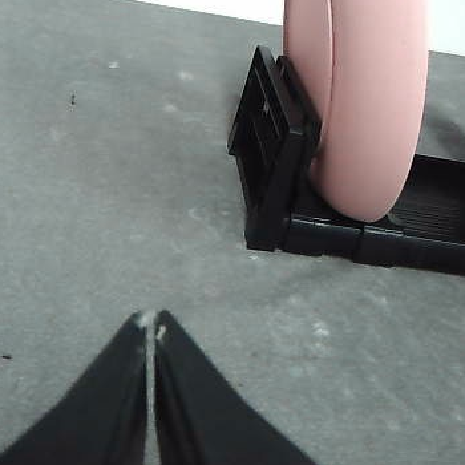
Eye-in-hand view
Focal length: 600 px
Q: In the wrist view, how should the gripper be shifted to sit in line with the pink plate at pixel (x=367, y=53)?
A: right: 3.6 inches, then up: 1.3 inches
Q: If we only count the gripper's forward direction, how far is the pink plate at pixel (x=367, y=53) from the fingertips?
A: 6.3 inches
